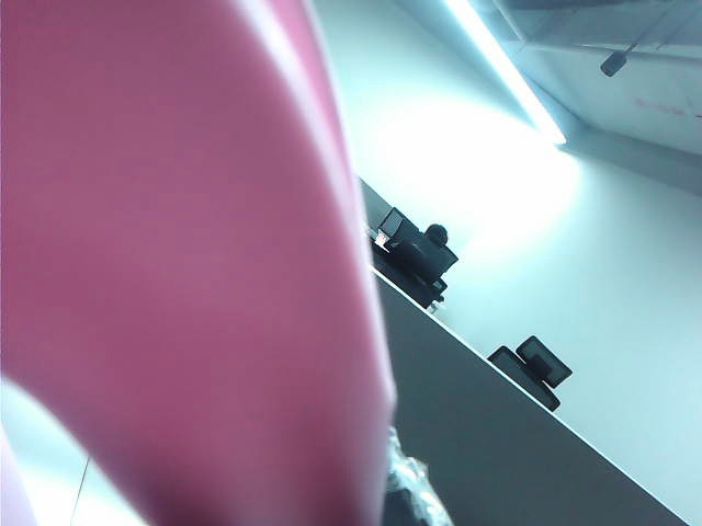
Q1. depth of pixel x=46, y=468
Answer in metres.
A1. 0.503 metres

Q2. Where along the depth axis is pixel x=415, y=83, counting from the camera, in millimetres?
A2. 4473 millimetres

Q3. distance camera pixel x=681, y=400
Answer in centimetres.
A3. 286.2 centimetres

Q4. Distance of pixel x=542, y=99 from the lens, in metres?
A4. 4.495 metres

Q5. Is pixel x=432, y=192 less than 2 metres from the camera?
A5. No

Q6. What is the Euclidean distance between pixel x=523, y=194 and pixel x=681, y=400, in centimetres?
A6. 226.3 centimetres

